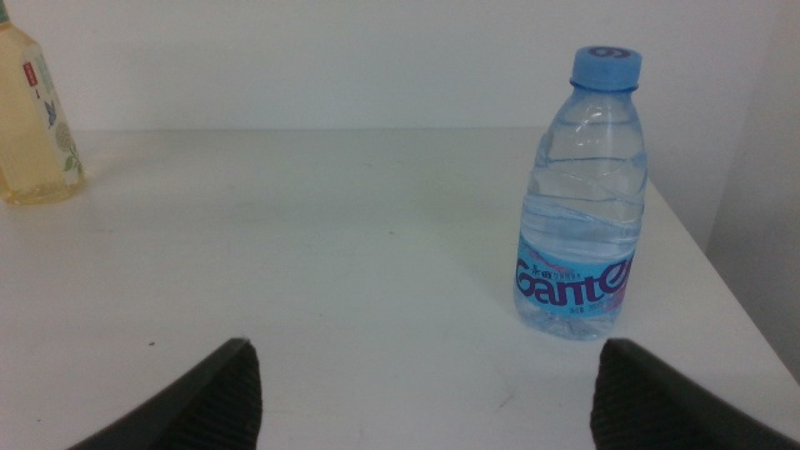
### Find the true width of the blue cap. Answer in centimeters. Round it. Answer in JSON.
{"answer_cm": 3}

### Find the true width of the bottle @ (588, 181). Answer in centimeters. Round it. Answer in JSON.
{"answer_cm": 6}

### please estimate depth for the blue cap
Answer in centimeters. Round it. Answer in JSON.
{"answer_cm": 26}

